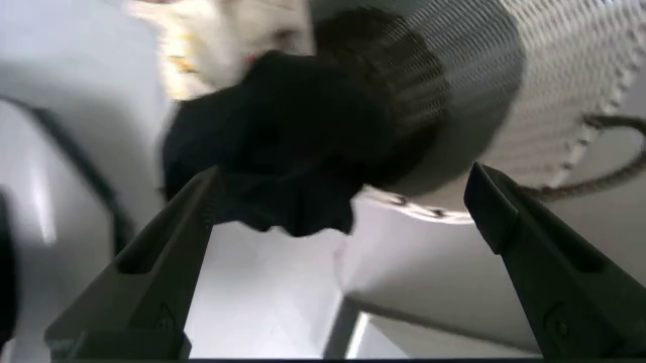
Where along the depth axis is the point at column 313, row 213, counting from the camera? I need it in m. 0.254m
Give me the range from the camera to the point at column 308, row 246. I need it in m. 0.726m
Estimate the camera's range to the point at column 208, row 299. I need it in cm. 65.9cm
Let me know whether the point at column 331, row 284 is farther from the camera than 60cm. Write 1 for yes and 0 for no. 1
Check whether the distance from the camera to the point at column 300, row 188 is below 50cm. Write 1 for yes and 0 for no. 1
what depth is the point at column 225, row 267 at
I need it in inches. 26.4in
